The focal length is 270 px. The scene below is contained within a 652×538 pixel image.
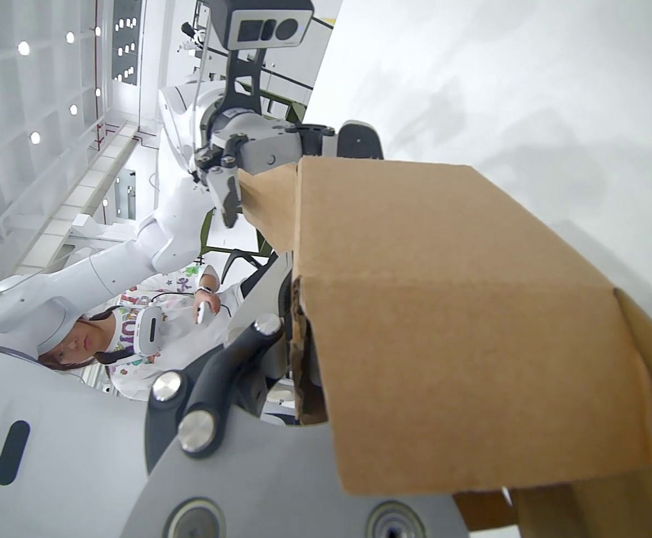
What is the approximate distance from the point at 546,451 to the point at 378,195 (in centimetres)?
7.6

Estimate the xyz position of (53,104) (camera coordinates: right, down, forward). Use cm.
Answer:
(-493.1, -295.7, 389.3)

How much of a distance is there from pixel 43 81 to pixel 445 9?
6.64m

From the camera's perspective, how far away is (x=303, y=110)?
0.87m

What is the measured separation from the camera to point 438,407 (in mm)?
52

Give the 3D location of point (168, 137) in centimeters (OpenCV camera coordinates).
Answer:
(-21.6, -18.0, 32.8)

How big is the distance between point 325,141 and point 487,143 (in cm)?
13.2

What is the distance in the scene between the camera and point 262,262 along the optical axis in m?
1.07

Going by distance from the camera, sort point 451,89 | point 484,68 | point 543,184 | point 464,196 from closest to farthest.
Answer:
point 464,196
point 543,184
point 484,68
point 451,89

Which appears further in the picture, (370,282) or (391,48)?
(391,48)

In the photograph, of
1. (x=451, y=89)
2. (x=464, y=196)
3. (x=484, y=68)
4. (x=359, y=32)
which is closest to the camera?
(x=464, y=196)

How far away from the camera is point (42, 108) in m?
3.70

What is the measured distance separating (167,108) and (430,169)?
0.30 metres

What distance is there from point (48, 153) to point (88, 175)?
2.451ft

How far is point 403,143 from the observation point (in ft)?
0.96

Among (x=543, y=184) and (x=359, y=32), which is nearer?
(x=543, y=184)

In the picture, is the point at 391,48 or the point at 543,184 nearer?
the point at 543,184

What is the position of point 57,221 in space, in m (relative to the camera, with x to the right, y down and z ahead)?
(-4.919, -0.853, 4.239)

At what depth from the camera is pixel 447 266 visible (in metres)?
0.06

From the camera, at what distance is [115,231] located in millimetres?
4662

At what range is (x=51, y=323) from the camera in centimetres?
42.3

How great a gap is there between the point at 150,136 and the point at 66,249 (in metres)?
2.96

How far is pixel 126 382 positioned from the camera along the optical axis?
2.580 ft
